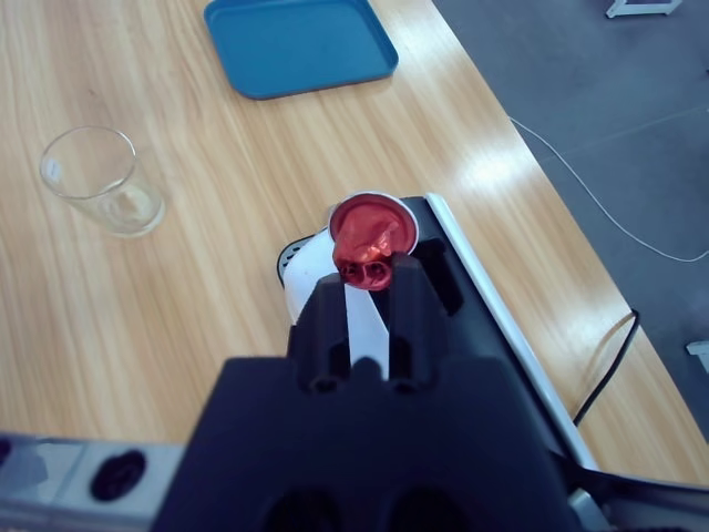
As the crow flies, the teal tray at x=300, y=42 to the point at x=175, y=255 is 0.334 m.
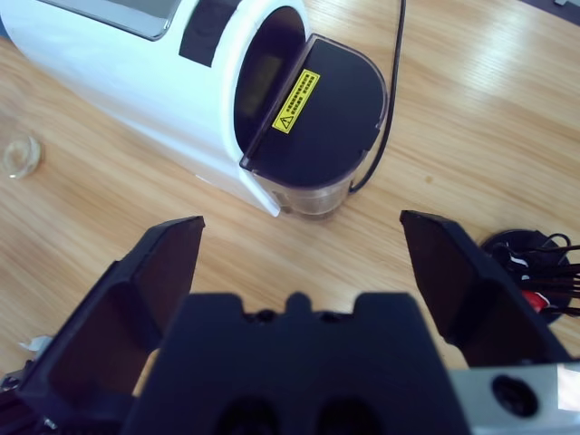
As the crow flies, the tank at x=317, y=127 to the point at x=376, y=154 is 0.187 m.
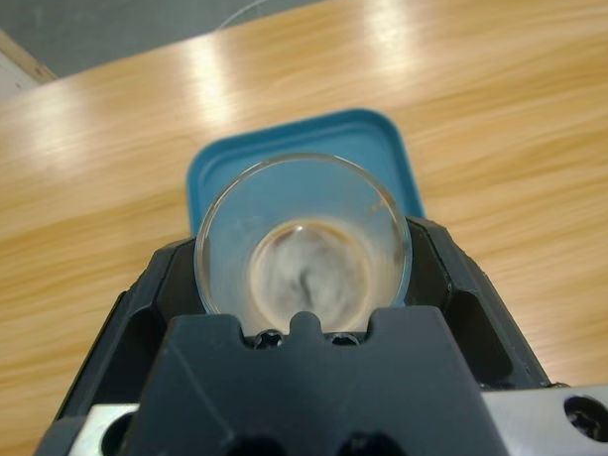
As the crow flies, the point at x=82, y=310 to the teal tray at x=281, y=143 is 0.211 m.
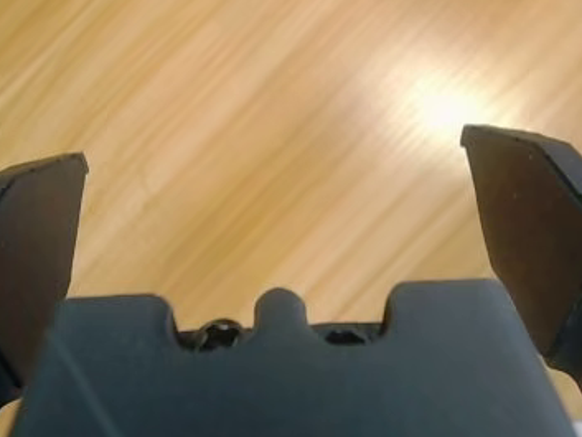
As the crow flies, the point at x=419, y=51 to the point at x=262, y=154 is 0.102 m.
